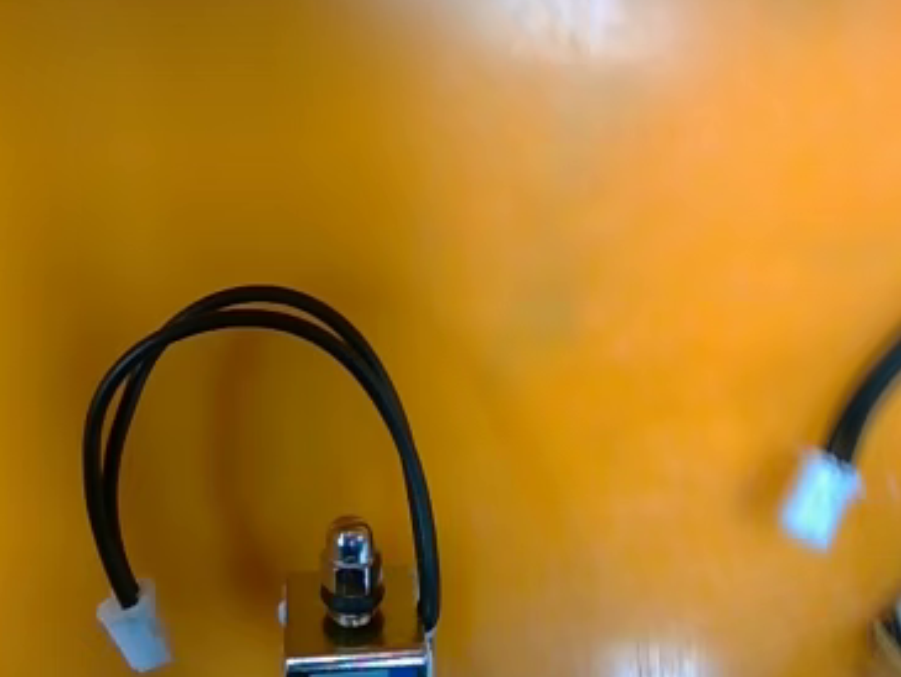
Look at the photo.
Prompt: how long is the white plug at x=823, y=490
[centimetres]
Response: 1.0 cm

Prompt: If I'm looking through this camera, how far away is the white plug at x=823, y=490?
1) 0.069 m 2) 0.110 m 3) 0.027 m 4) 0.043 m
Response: 2

